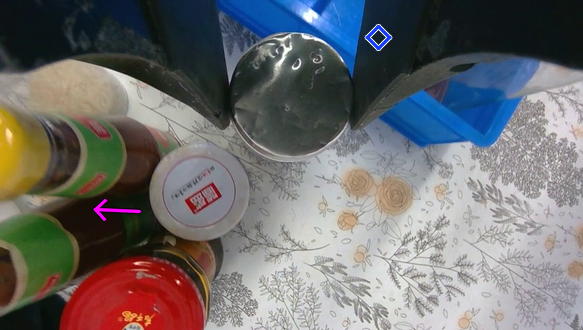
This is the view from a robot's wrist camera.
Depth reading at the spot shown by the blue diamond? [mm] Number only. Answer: 98
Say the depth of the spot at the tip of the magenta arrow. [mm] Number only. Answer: 169
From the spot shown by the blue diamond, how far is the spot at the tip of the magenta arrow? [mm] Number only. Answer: 171
